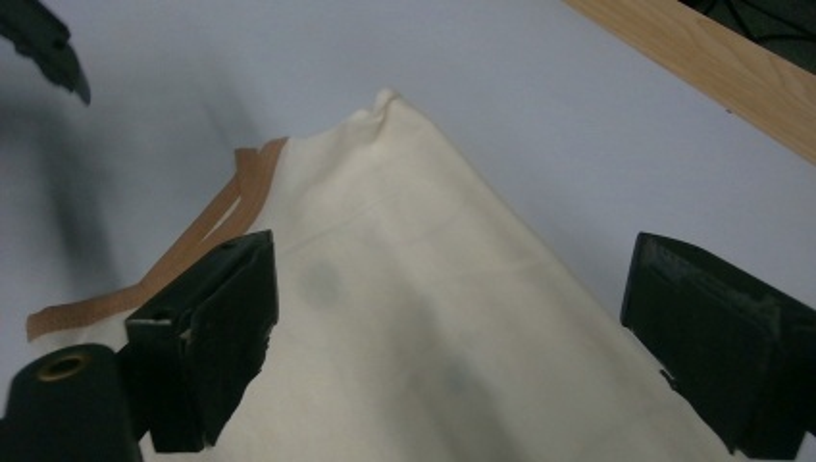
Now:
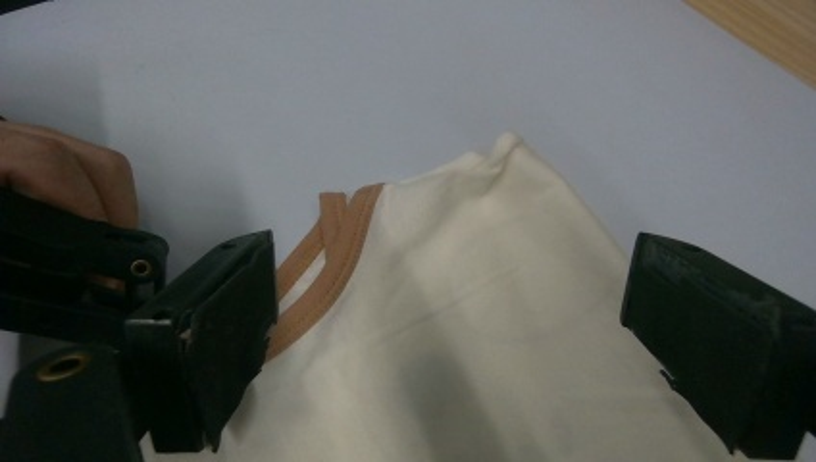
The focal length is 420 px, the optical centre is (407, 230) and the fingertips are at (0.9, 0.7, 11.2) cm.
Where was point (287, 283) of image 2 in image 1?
[210, 224]
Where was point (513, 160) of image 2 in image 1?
[392, 110]
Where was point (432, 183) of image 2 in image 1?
[326, 133]
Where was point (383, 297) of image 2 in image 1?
[289, 221]
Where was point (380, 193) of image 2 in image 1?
[284, 144]
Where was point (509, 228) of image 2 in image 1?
[390, 162]
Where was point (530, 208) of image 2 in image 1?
[407, 146]
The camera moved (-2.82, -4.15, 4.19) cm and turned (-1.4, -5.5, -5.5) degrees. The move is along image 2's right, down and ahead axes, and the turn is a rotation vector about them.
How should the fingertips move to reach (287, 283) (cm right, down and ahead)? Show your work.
Match in image 1: (210, 224)
Lens distortion: small
With the camera's turn undone = (210, 224) rotated by (1.4, 5.5, 5.5) degrees = (259, 198)
Parallax in y = 198 - 283 = -85 px
Pixels from centre = 198 - 230 = -32 px
Depth = (focal length * move down - pixels from centre * move ahead) / parallax = (420 * (-4.15) - (-32) * 4.19) / (-85) = (-1743 - (-134.08)) / (-85) = -1608.92 / (-85) = 18.9 cm
Right of the camera = (x - centre x) * depth / focal length = (287 - 407) * 18.9 / 420 = -5.4 cm
Down from the camera = (y - centre y) * depth / focal length = (283 - 230) * 18.9 / 420 = 2.4 cm
Offset = (right, down, depth) - fingertips = (-5.4, 2.4, 18.9) - (0.9, 0.7, 11.2) = (-6.3, 1.7, 7.7) cm
Would the fingertips close on that exact spot? no
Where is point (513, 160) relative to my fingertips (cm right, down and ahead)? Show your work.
Match in image 1: (392, 110)
Lens distortion: small
With the camera's turn undone = (392, 110) rotated by (1.4, 5.5, 5.5) degrees = (445, 100)
Parallax in x = 445 - 513 = -68 px
Pixels from centre = 445 - 407 = 38 px
Depth = (focal length * move right - pixels from centre * move ahead) / parallax = (420 * (-2.82) - 38 * 4.19) / (-68) = (-1184.4 - 159.22) / (-68) = -1343.62 / (-68) = 19.8 cm
Right of the camera = (x - centre x) * depth / focal length = (513 - 407) * 19.8 / 420 = 5.0 cm
Down from the camera = (y - centre y) * depth / focal length = (160 - 230) * 19.8 / 420 = -3.3 cm
Offset = (right, down, depth) - fingertips = (5.0, -3.3, 19.8) - (0.9, 0.7, 11.2) = (4.1, -4.0, 8.6) cm
Would the fingertips close on that exact spot? no
